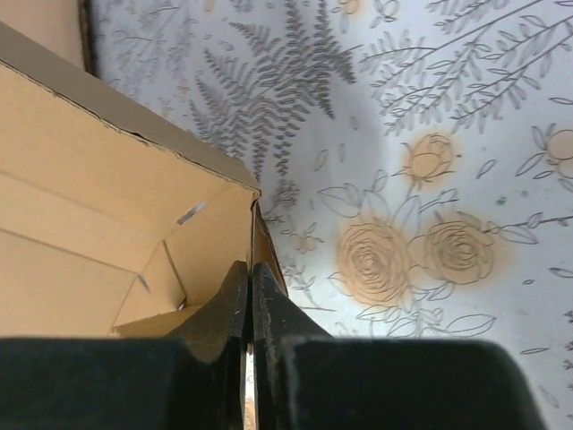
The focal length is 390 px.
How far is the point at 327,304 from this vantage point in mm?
213

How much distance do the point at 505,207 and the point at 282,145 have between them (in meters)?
0.114

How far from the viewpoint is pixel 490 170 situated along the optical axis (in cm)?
15.0

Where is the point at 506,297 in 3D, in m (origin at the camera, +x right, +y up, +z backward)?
(0.083, -0.031, -0.153)

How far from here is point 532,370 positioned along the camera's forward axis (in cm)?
15.0

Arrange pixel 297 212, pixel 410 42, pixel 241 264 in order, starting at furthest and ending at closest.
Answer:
pixel 297 212 → pixel 410 42 → pixel 241 264

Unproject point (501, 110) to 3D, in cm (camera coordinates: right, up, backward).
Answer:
(7.6, 3.7, -14.5)

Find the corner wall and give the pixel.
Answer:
(224, 236)

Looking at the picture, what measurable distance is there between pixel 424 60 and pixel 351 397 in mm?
158

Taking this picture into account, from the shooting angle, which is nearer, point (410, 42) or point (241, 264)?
point (241, 264)

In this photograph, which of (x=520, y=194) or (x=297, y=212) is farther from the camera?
(x=297, y=212)

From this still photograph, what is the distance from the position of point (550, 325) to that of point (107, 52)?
1.264ft

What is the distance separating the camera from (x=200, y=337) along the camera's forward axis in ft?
0.244

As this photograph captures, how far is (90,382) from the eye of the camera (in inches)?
1.18

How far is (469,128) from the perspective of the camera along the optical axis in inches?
6.01

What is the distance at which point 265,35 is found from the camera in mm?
215

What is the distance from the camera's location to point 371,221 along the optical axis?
7.37 inches

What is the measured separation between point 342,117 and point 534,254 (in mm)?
98
